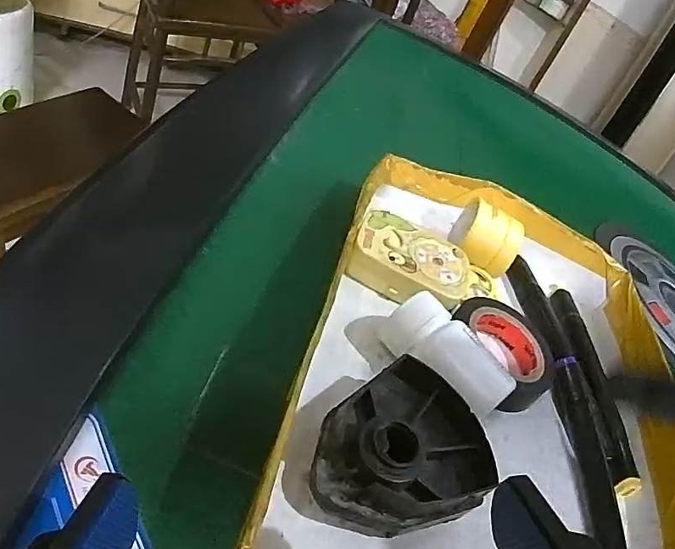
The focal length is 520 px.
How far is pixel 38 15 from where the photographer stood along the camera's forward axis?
6.300 ft

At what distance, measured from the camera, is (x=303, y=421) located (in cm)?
18.7

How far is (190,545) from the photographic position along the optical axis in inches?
5.64

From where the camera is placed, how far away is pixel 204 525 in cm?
15.0

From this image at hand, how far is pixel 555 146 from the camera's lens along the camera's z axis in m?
0.613

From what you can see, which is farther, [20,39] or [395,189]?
[20,39]

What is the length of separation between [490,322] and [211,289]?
13.7 cm

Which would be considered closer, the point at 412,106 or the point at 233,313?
the point at 233,313

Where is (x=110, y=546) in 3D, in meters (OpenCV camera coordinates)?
(-0.043, 0.051, 0.083)

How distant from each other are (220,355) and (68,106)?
774mm

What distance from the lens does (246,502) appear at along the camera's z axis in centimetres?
16.2

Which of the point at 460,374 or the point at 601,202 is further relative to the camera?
the point at 601,202

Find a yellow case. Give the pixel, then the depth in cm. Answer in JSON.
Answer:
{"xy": [411, 255], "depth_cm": 26.5}

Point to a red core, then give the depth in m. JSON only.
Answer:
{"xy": [510, 338], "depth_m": 0.250}

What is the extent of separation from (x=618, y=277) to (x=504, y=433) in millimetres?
166

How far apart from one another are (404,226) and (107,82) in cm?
193.1

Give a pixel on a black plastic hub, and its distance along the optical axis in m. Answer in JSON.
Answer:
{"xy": [402, 452], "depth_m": 0.166}

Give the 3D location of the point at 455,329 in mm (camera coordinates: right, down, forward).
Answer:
(50, 23, 216)

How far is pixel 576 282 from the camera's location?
32.9 cm

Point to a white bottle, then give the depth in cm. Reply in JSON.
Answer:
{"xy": [454, 345], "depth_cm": 21.2}

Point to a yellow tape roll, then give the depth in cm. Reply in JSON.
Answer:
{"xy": [488, 231], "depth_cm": 28.8}

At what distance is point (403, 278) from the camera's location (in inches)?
10.04
